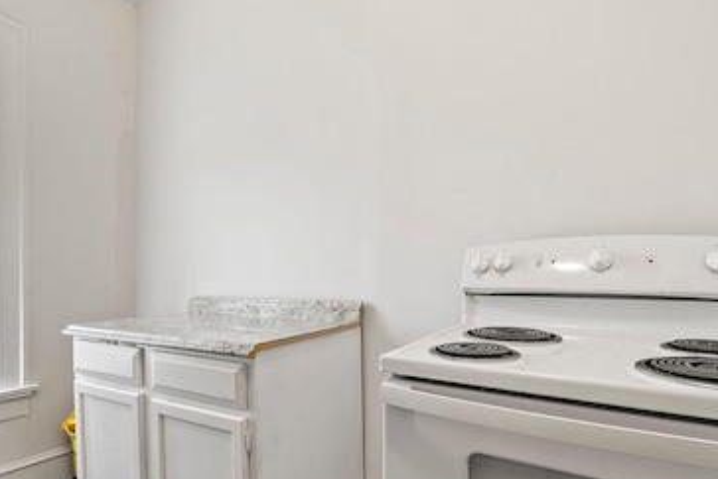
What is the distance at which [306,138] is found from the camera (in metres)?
1.85

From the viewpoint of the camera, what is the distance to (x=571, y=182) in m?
1.38

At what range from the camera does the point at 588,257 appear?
118 cm

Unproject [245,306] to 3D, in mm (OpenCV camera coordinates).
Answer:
(-507, 311, 1901)

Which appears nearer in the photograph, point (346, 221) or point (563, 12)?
point (563, 12)

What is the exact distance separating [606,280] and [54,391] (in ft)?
7.61

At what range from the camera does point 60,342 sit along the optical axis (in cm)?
202

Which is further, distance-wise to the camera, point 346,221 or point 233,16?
point 233,16

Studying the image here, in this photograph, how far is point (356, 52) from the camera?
1777 millimetres

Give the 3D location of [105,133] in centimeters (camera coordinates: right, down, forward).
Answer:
(-131, -52, 229)

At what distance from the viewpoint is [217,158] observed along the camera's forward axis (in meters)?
2.10

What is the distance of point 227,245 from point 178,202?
42 centimetres

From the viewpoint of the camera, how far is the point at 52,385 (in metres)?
1.96

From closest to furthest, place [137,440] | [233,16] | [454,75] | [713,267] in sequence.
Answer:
[713,267], [137,440], [454,75], [233,16]

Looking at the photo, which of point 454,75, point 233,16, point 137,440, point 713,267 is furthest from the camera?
point 233,16

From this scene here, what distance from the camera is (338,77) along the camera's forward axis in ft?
5.91

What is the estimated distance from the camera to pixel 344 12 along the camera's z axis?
182 centimetres

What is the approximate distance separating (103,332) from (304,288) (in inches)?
29.5

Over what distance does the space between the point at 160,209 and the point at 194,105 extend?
554 millimetres

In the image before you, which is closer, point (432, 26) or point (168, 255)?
point (432, 26)

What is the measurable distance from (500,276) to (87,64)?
2.21m

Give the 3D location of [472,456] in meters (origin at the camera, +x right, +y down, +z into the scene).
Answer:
(0.20, 0.38, 0.74)

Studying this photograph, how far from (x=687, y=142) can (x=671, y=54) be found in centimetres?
25
